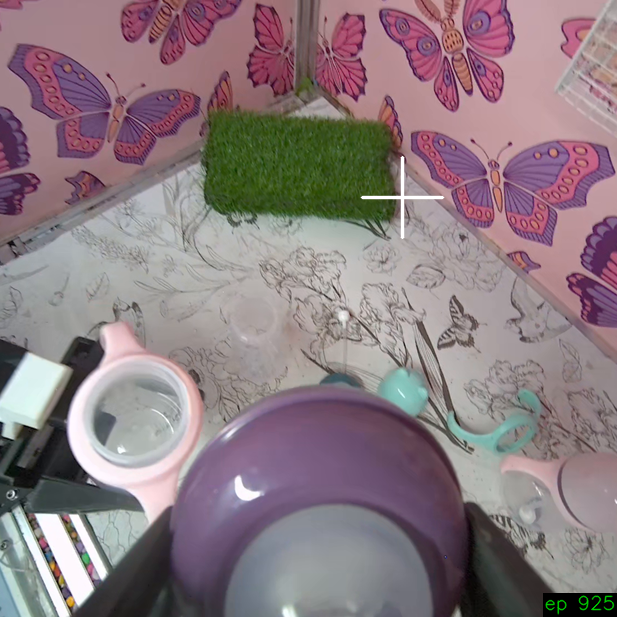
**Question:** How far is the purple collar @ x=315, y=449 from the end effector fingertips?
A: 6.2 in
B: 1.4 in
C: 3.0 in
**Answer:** B

